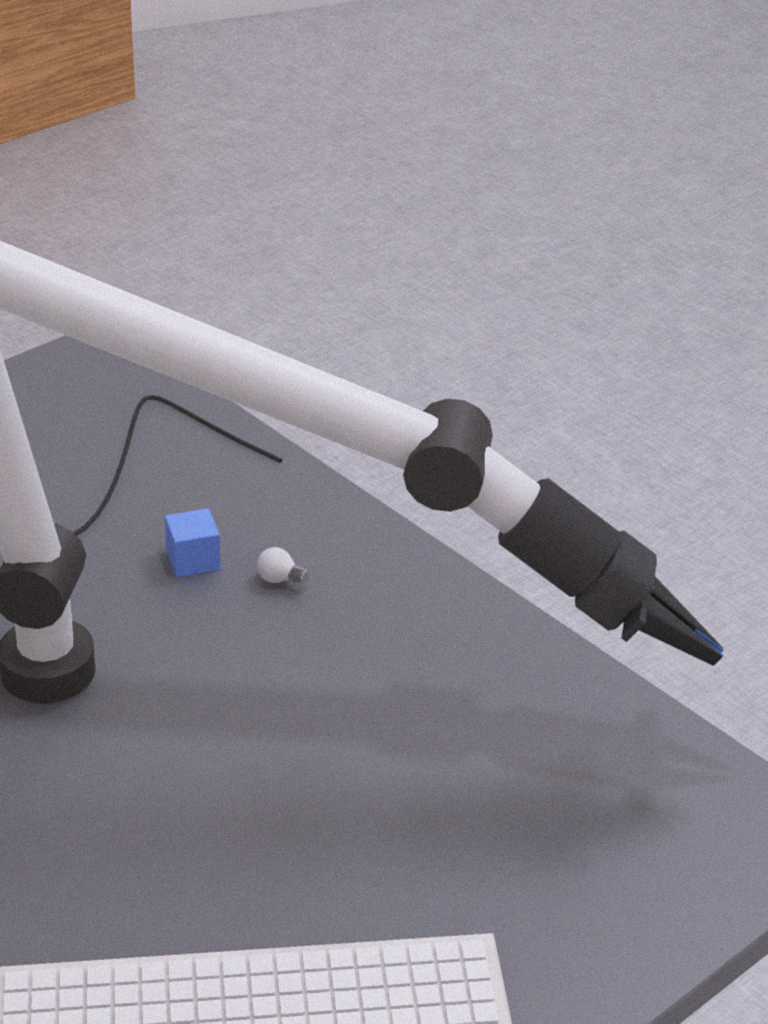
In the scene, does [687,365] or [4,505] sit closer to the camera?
[4,505]

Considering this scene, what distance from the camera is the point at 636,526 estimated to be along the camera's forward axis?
3237 millimetres

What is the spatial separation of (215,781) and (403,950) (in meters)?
0.237

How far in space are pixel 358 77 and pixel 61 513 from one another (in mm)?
2873

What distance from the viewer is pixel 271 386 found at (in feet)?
4.883

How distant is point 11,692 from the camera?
1.671m

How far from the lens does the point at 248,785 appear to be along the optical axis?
5.250 ft

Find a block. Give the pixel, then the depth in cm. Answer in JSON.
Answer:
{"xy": [192, 542], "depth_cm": 179.1}

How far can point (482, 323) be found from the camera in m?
3.726

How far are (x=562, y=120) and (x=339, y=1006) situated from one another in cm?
327.4

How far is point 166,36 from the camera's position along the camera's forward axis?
472.2cm

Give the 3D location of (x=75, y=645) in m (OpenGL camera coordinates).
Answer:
(-0.256, -0.111, -1.677)

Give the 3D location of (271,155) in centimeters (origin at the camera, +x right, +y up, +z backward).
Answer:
(-23.6, 74.8, -424.7)

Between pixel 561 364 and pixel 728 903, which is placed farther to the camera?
pixel 561 364

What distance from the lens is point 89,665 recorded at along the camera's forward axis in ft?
5.496

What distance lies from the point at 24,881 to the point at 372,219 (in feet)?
8.781

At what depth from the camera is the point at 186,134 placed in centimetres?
431.5
